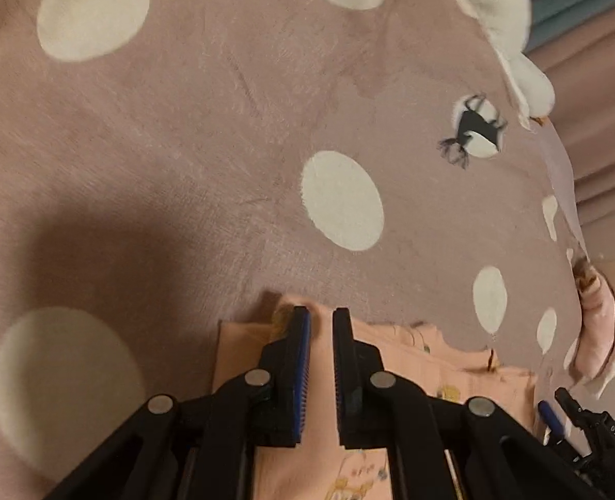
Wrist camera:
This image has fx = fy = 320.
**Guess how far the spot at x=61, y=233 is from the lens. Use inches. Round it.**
The spot at x=61, y=233 sits about 4 inches away.

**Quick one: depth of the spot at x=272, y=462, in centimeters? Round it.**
Looks like 11 centimeters.

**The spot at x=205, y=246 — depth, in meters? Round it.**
About 0.14 meters from the camera.

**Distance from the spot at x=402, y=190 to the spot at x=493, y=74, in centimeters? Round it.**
They're about 19 centimeters apart.

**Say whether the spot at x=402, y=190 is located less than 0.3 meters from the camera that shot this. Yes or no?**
yes

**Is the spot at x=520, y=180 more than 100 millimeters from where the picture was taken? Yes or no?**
yes

